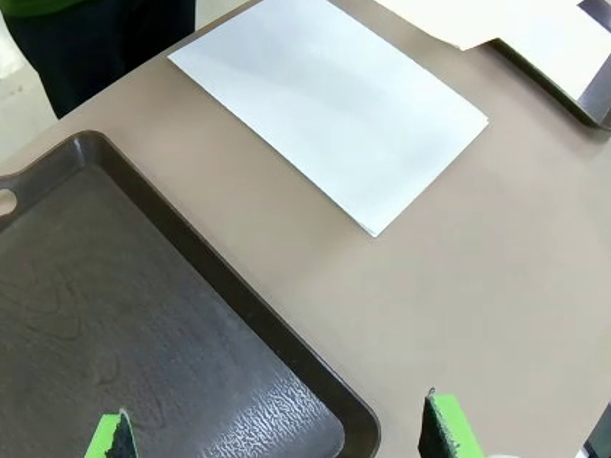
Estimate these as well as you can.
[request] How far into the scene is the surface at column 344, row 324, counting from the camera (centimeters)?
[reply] 44.7cm
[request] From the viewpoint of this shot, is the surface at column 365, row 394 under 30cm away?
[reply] No
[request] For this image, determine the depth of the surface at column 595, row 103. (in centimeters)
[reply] 61.5cm
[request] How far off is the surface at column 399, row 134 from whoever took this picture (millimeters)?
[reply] 544mm
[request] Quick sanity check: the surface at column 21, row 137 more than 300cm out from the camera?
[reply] No
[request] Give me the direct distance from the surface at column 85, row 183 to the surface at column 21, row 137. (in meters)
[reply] 1.187m
